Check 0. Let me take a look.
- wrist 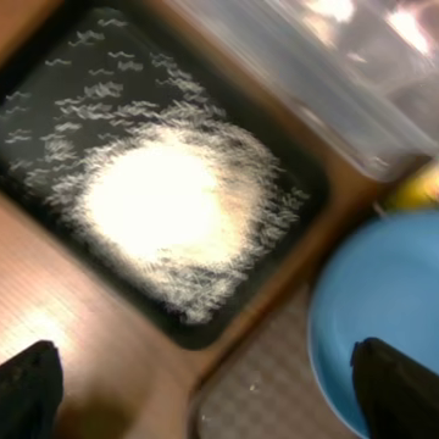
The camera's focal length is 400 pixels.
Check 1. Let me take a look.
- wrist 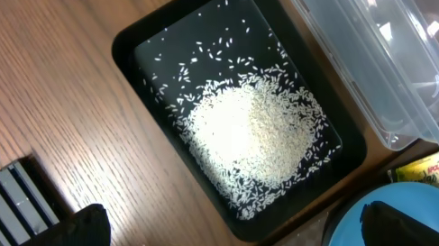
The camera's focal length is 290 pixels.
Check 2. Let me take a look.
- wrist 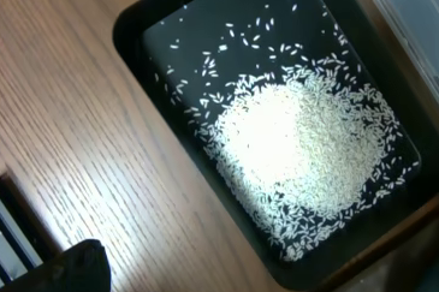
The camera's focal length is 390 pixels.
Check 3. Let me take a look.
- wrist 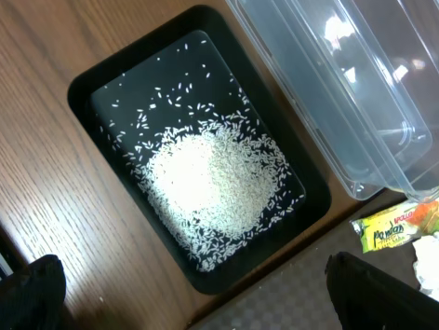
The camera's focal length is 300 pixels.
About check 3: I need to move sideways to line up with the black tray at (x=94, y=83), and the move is 4 in left.
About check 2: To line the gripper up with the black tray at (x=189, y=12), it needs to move 3 in left.
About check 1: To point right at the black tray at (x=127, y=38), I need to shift 5 in left and 0 in up.
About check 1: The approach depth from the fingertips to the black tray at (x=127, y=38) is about 10 in.
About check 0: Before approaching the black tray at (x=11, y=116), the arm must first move 6 in left and 0 in up.
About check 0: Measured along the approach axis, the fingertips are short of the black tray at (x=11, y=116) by 10 in.
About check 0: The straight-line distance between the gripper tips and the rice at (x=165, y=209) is 10 in.
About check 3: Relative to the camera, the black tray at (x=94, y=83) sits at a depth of 13 in.
